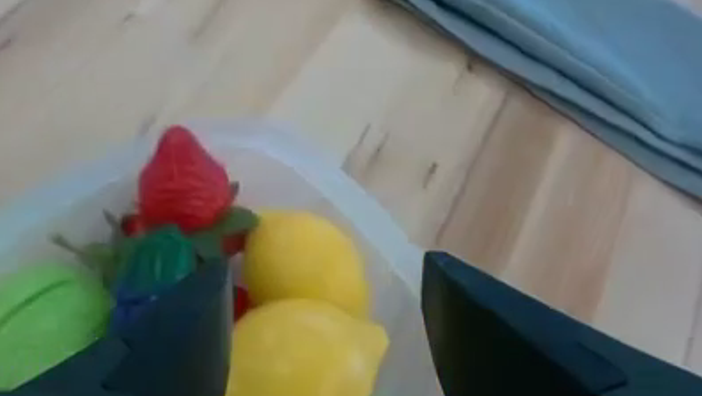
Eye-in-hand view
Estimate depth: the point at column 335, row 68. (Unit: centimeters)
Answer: 29.6 cm
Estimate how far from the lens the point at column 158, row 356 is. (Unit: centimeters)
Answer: 6.5 cm
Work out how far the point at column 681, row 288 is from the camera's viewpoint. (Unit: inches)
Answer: 11.7 in
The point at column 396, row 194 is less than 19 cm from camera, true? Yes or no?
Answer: no
